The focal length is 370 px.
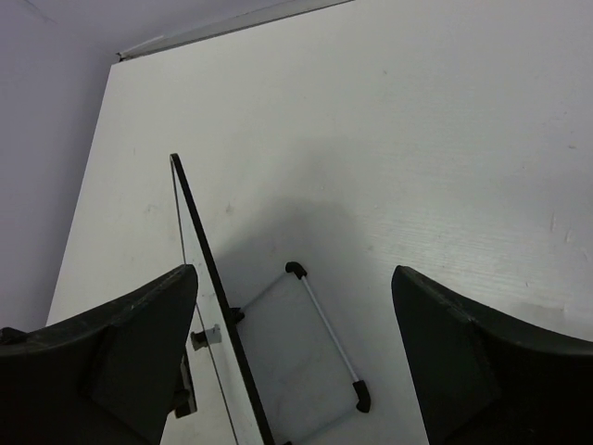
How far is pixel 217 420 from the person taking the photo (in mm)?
420

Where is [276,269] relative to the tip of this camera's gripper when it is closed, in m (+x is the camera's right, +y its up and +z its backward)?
(-0.017, -0.034, -0.254)

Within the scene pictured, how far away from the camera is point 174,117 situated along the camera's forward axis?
0.591 m

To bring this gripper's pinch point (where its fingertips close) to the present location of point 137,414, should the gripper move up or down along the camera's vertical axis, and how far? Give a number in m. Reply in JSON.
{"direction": "down", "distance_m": 0.032}

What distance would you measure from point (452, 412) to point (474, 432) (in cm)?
1.1

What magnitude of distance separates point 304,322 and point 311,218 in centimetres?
10.7

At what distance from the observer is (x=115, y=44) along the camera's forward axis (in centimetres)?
78.4

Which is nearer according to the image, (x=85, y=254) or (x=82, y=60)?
(x=85, y=254)

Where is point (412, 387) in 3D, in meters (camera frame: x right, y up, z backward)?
(0.096, -0.136, -0.295)

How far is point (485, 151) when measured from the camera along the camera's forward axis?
29.3 cm

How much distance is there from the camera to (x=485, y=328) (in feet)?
0.258

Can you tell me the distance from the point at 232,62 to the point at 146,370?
0.506m

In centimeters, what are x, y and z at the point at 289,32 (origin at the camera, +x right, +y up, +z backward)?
(-0.6, 24.0, -46.1)

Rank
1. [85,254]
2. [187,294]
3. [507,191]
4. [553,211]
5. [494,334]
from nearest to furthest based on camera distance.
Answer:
[494,334], [187,294], [553,211], [507,191], [85,254]

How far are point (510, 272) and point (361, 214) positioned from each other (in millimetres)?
135

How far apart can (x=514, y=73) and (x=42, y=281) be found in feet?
3.024

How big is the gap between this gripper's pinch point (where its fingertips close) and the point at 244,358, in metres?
0.094

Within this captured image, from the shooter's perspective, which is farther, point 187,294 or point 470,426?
point 187,294

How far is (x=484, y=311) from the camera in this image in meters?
0.091

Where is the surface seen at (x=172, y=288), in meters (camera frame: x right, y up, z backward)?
(-0.040, -0.022, -0.120)

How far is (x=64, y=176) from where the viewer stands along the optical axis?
2.618 ft

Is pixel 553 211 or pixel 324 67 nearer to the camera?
pixel 553 211

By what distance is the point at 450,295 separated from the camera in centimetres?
10.4

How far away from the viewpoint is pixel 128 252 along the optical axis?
0.603m

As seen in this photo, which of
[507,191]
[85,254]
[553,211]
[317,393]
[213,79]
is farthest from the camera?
[85,254]

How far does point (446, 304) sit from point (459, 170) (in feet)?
0.782

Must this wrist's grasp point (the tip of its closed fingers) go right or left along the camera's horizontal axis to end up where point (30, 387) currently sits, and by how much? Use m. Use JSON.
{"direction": "left", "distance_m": 0.039}
